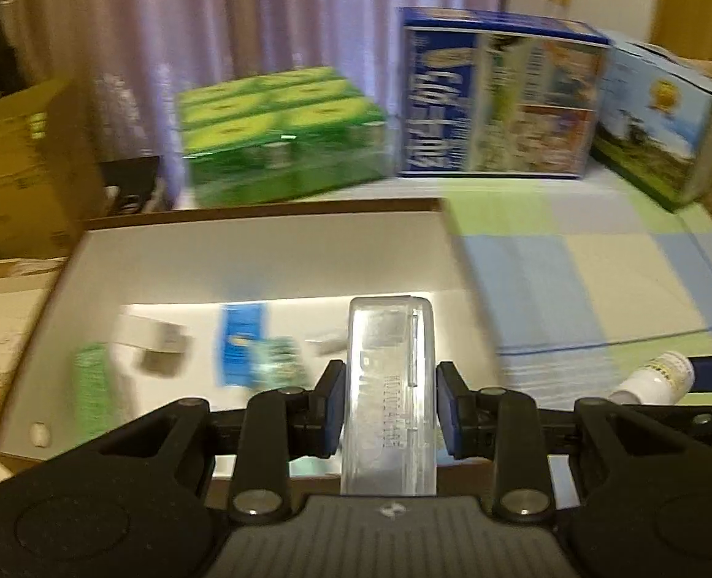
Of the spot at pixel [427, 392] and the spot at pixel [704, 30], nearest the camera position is the spot at pixel [427, 392].
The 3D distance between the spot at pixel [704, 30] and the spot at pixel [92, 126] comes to 192.5 cm.
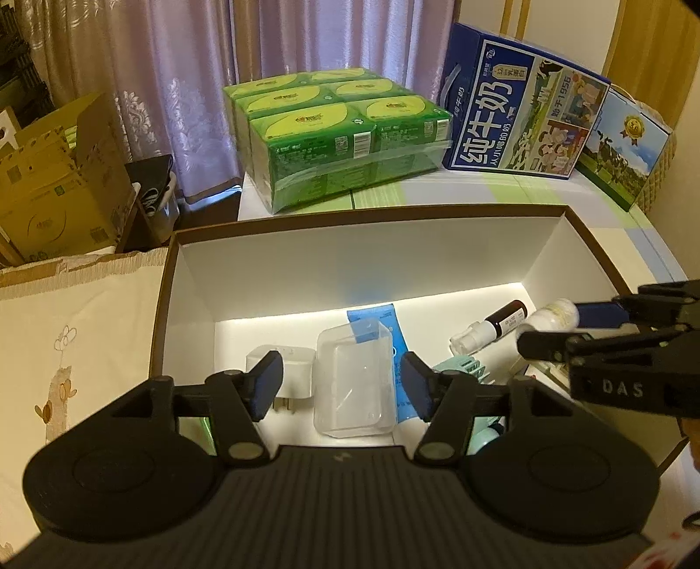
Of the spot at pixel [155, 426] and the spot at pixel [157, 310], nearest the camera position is the spot at pixel [155, 426].
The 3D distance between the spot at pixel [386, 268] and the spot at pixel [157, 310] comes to 18.0 cm.
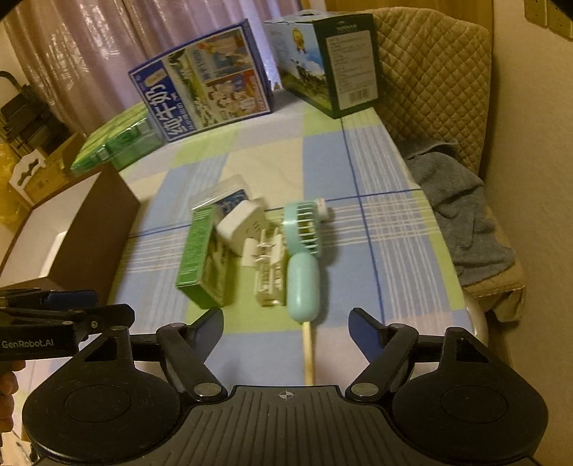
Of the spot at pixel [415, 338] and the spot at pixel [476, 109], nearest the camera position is the spot at pixel [415, 338].
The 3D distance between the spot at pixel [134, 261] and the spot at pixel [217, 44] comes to 44.1 cm.
